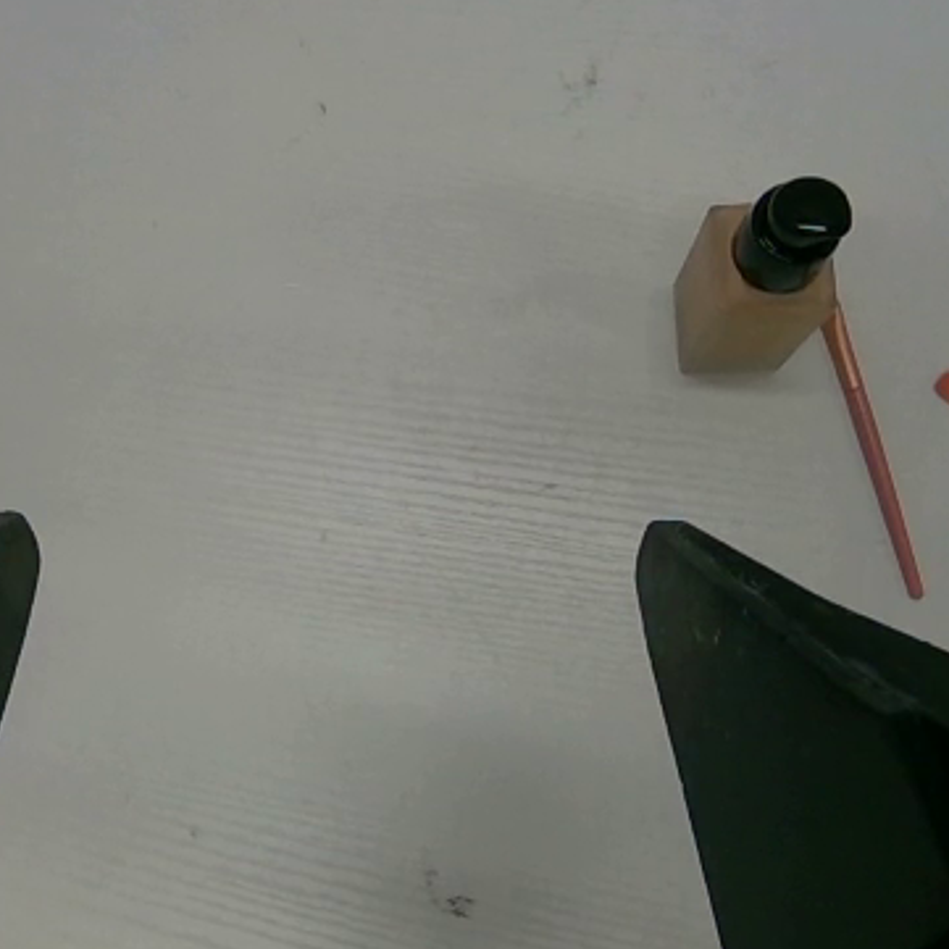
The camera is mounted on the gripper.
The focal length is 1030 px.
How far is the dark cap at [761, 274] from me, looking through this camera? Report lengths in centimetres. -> 25.9
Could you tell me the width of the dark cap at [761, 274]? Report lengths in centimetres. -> 2.2
